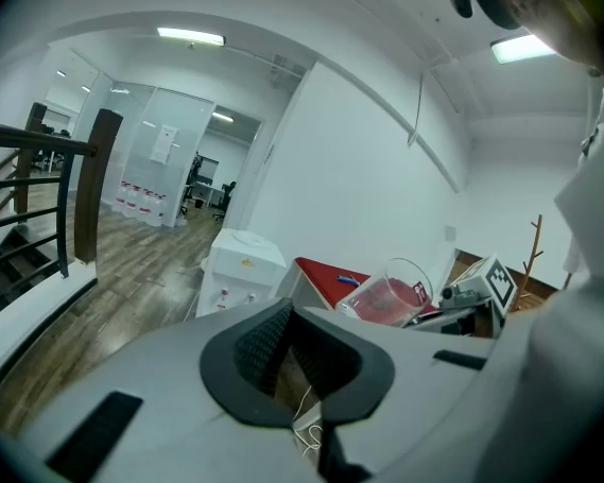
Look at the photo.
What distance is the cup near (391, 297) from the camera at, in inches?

6.1

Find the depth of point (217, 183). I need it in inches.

159.3

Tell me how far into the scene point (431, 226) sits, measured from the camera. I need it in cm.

161.3

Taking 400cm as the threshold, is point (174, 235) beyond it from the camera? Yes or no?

No

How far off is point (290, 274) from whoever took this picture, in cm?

113.3

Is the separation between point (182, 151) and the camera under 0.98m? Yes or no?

No

